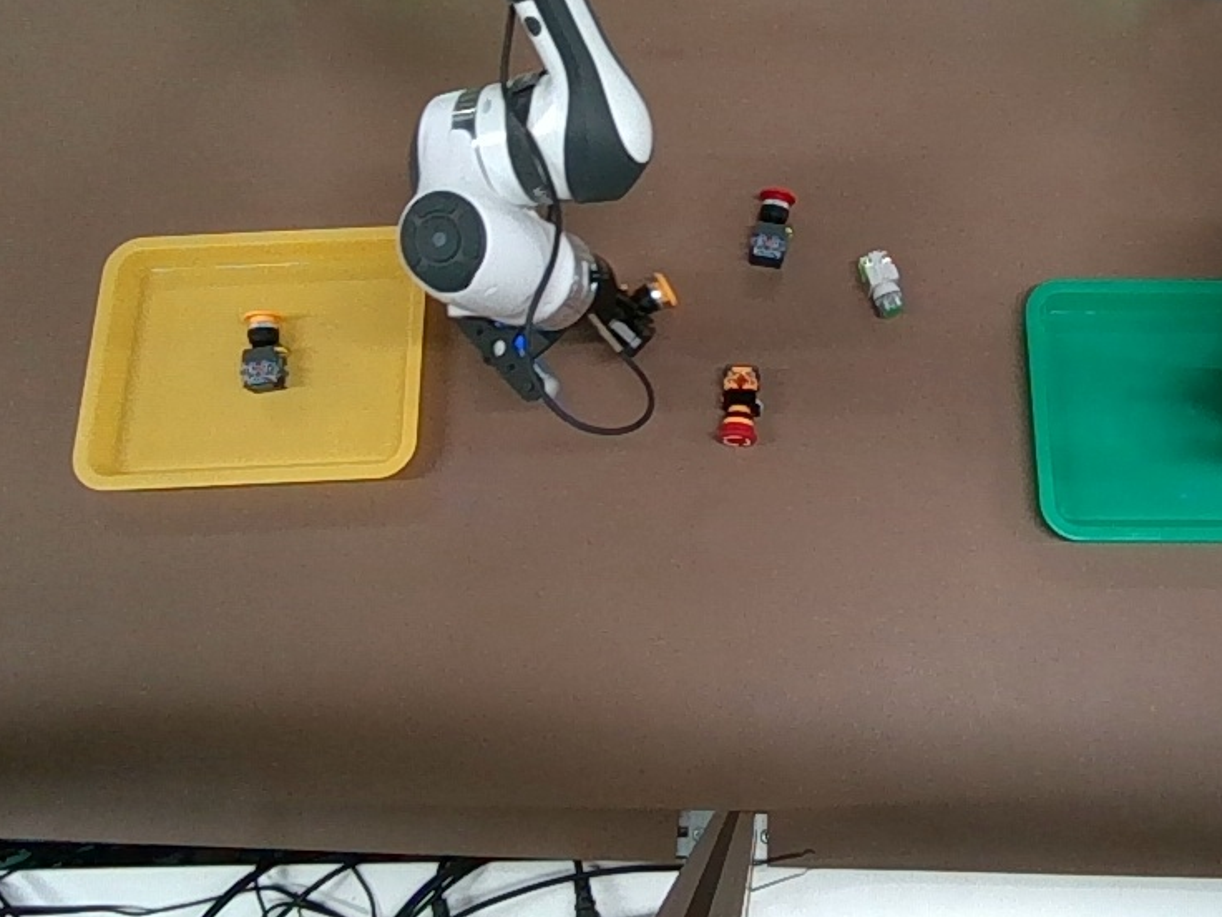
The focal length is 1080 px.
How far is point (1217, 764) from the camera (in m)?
0.979
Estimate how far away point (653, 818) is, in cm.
96.4
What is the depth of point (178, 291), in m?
1.122
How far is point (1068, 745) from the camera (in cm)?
98.4
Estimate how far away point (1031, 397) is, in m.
1.067
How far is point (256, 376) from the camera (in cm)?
108.0
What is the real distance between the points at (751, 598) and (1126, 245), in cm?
54.0
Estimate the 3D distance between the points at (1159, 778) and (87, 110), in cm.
129.8
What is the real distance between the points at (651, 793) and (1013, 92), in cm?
81.4
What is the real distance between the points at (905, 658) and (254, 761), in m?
0.600
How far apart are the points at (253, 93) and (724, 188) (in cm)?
53.7
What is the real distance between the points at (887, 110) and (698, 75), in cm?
21.4
